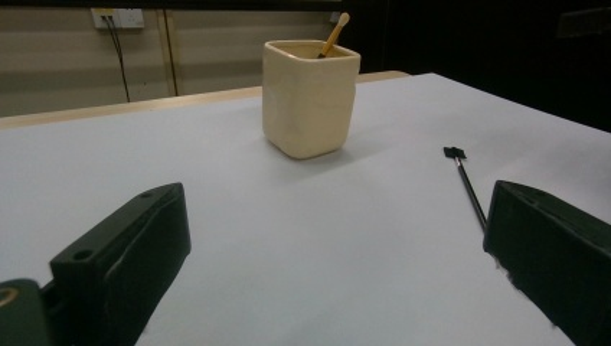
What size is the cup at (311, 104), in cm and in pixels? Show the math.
Real size ≈ 13.6 cm
Opposite edges: (311, 41), (311, 156)
Size in pixels = 156 - 41 = 115 px
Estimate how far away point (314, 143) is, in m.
0.34
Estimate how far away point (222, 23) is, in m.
1.44
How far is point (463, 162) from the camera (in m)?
0.38
